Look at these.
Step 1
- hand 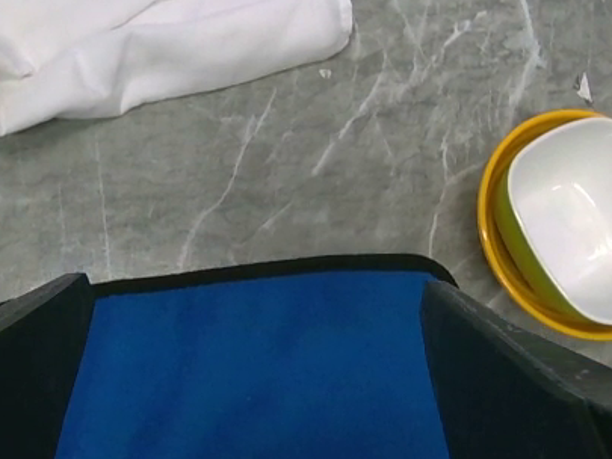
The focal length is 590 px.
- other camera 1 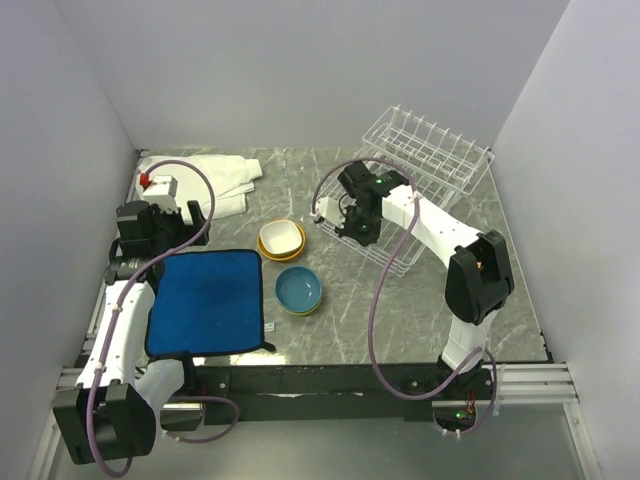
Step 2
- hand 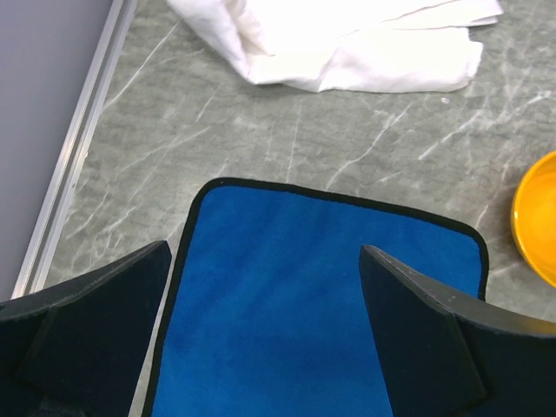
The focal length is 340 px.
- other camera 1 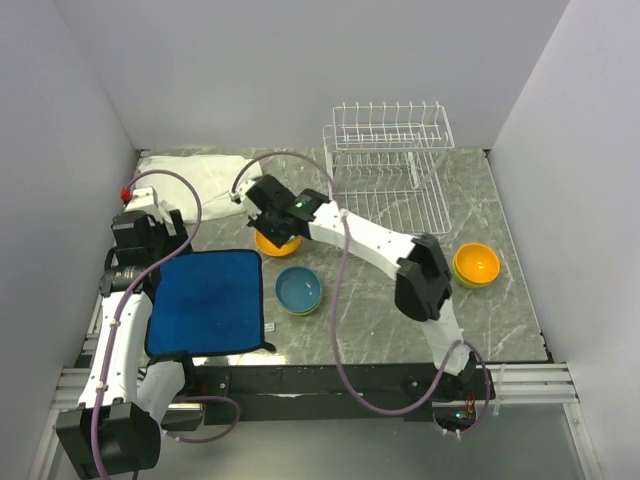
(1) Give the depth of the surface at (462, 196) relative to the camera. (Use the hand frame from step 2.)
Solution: 32.3 cm
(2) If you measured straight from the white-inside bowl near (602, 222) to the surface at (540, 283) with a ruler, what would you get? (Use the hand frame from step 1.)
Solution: 8.4 cm
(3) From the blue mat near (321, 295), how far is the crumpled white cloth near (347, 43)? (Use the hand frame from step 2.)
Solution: 23.2 cm
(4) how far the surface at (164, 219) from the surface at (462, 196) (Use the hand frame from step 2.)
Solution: 28.3 cm
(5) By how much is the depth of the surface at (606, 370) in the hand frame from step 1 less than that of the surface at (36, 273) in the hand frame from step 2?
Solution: 22.2 cm
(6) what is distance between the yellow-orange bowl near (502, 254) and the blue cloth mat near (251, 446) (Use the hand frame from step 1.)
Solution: 16.5 cm
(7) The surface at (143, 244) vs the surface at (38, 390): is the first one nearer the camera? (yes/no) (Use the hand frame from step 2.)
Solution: no
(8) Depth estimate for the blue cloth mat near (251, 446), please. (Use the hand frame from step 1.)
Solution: 30.9 cm
